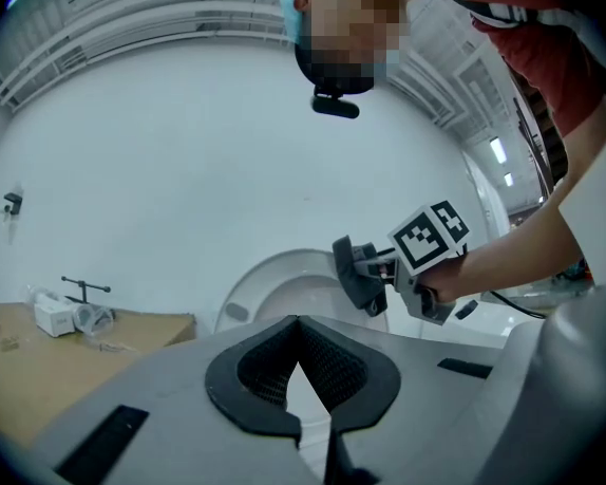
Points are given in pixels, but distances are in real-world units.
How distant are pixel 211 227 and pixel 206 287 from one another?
185mm

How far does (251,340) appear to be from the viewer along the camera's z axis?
7.2 cm

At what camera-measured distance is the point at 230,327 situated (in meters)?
0.230

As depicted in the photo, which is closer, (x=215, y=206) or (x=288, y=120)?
(x=215, y=206)

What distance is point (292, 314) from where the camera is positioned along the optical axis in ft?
0.932

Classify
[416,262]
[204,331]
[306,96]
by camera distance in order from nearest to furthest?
[416,262] → [204,331] → [306,96]

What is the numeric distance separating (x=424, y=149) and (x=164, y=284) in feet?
6.446

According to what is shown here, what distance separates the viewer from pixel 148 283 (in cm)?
34.5

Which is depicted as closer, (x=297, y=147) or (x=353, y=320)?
(x=353, y=320)

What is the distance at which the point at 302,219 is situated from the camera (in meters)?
0.564

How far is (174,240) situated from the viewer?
40.0cm

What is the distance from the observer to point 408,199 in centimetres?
82.6

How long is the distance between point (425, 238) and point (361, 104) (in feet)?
4.332

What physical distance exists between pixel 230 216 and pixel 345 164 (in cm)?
57.0

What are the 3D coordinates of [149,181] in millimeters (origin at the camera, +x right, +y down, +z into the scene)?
(-535, -215, 395)

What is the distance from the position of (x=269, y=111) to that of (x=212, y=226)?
0.627 metres

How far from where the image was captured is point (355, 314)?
0.319 meters

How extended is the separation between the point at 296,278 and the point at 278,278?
34 mm

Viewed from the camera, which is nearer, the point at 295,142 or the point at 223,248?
the point at 223,248

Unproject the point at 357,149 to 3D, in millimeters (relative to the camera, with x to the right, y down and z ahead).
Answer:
(296, -495, 762)

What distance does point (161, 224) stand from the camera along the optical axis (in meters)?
0.391

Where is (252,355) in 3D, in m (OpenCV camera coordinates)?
(-0.023, 0.054, 0.064)

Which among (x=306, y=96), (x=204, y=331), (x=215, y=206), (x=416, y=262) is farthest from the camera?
(x=306, y=96)
